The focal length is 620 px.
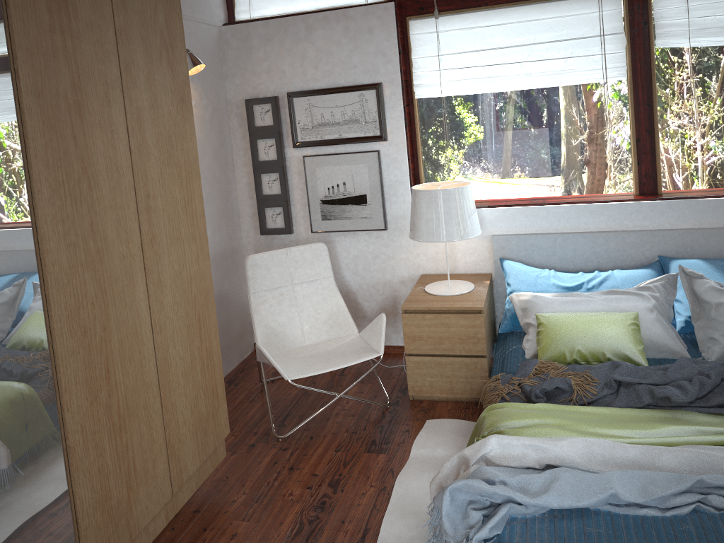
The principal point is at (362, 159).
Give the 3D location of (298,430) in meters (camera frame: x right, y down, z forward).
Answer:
(-0.32, 1.35, 3.08)

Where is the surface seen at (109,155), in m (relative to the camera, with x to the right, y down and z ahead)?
(-0.84, -0.01, 2.04)

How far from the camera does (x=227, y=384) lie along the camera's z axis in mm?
3700

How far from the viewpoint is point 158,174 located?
7.53ft

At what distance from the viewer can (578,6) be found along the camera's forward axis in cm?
354

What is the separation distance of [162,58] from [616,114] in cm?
254

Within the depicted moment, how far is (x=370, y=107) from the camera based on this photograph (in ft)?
12.4

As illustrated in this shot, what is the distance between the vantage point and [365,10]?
12.4ft

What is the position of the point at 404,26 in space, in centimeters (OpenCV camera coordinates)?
(26, -83, 384)

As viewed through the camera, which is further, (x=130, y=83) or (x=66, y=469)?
(x=130, y=83)

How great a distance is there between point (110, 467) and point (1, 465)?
43 centimetres

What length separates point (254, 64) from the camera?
400 centimetres

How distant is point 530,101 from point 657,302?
1326 millimetres

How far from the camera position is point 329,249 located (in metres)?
3.99

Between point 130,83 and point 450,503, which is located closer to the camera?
point 450,503

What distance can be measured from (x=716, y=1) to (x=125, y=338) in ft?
10.9

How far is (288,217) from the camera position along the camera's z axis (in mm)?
4002

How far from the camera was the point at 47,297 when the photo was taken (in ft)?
5.77

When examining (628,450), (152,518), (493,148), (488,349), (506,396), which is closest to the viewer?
(628,450)

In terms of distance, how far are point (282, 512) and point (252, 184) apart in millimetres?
2098

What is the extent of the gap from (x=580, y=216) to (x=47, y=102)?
2.83 metres

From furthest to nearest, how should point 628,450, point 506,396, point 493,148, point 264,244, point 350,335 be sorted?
point 264,244 → point 493,148 → point 350,335 → point 506,396 → point 628,450

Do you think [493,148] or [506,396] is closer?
[506,396]
